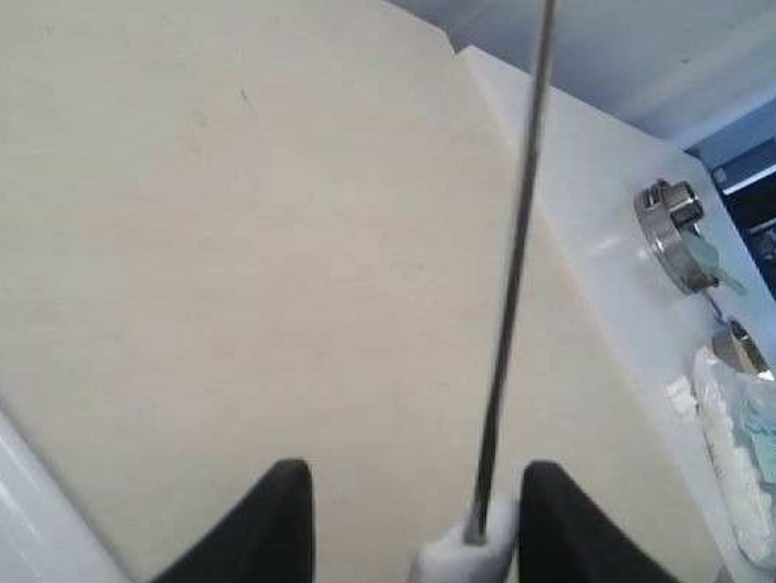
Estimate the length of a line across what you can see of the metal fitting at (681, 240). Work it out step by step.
True size ≈ 19.5 cm
Endpoints: (656, 182), (703, 289)
Size in pixels = √((703 - 656)² + (289 - 182)²) = 117 px
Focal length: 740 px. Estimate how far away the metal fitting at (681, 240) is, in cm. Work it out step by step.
Depth = focal length · true size / size in pixels = 740 · 19.5 / 117 = 123.3 cm
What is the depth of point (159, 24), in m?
0.47
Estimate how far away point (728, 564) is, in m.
0.81
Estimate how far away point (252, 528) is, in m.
0.09
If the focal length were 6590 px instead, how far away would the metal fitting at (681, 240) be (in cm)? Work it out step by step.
Depth = focal length · true size / size in pixels = 6590 · 19.5 / 117 = 1098.3 cm
